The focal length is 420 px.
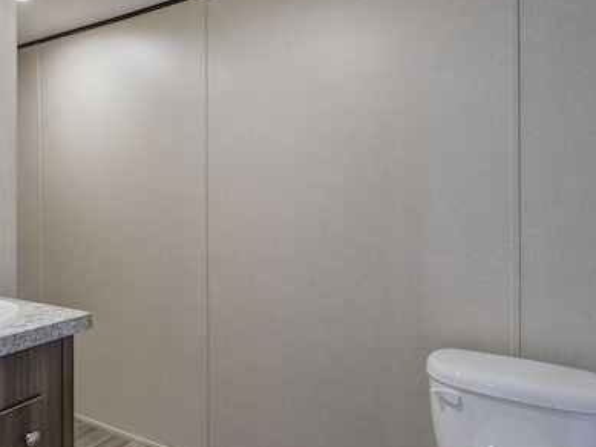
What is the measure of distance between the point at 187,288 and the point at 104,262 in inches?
24.3

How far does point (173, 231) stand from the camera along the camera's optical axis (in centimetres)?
214

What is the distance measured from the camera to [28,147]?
2.65 m

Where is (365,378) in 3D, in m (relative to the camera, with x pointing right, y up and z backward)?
(0.27, -0.62, -1.73)

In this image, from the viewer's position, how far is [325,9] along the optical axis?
1.74 m

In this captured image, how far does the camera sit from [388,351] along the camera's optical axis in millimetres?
1679

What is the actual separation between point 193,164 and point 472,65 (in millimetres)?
1307

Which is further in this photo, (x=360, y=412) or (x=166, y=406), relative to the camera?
(x=166, y=406)

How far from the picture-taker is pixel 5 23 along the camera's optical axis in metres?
1.45

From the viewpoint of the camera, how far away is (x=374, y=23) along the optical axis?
1.66 meters

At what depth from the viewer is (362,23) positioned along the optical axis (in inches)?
66.0

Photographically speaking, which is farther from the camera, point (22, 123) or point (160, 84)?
point (22, 123)

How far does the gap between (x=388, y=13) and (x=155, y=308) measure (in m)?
1.79

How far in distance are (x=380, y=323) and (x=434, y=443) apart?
0.46m

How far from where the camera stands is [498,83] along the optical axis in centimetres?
147

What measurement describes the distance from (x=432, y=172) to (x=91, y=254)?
1944 mm

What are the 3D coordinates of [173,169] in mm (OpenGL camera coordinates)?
(-642, 283, -2124)

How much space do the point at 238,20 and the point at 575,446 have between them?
2.00m

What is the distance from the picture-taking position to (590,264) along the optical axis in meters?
1.38

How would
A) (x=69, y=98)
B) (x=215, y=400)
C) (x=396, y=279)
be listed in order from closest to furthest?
(x=396, y=279)
(x=215, y=400)
(x=69, y=98)

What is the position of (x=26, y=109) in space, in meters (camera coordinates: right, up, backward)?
(-1.78, 0.75, -2.64)

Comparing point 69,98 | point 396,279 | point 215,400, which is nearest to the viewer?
point 396,279

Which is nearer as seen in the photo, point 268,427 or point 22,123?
point 268,427
